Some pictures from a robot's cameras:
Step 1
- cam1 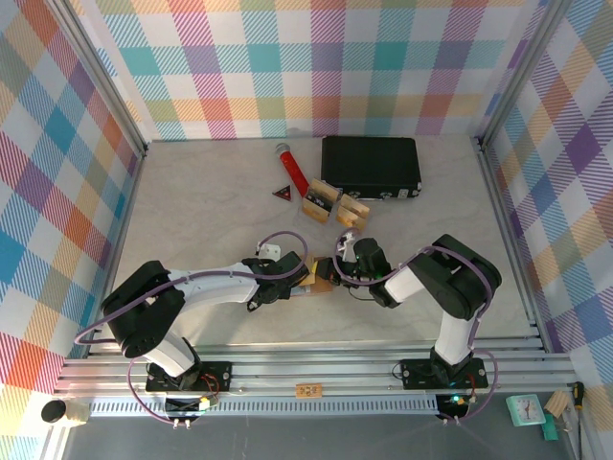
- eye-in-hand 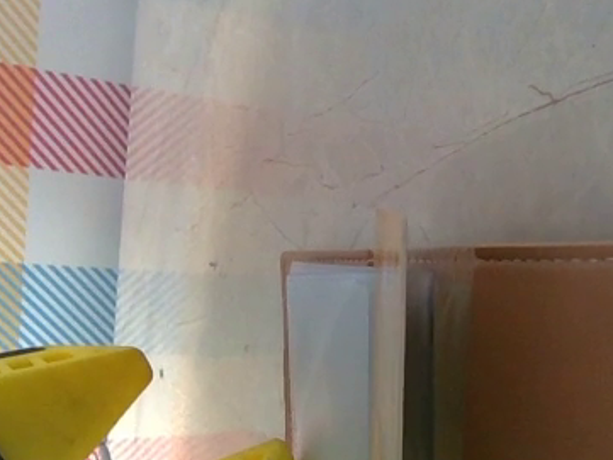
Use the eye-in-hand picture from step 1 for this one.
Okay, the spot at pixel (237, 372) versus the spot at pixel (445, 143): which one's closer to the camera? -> spot at pixel (445, 143)
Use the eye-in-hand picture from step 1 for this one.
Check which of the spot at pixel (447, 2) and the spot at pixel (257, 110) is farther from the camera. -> spot at pixel (257, 110)
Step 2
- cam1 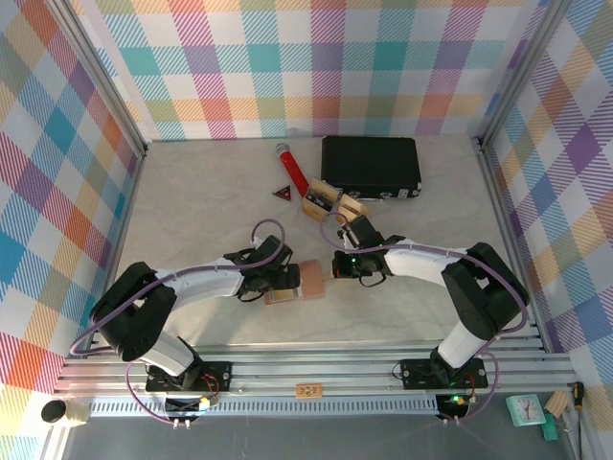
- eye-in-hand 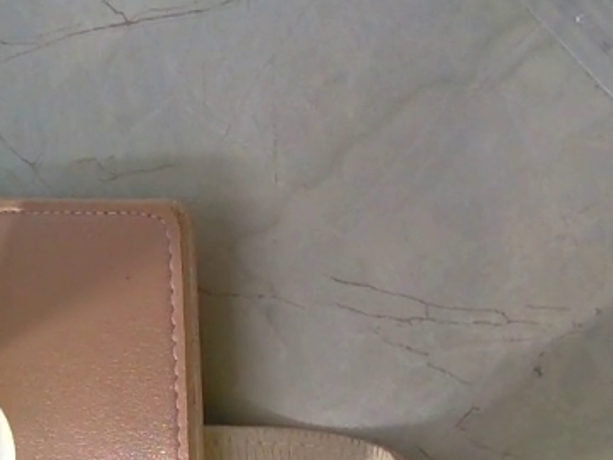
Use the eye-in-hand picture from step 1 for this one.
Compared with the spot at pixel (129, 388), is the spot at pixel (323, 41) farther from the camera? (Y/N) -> N
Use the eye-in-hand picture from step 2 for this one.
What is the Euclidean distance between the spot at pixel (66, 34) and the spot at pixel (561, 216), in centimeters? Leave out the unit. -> 10.4
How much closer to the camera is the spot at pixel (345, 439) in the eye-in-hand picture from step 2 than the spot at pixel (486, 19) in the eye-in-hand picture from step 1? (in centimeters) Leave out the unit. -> 2.1
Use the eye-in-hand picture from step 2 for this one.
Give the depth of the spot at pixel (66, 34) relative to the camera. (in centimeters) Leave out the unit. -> 14.3
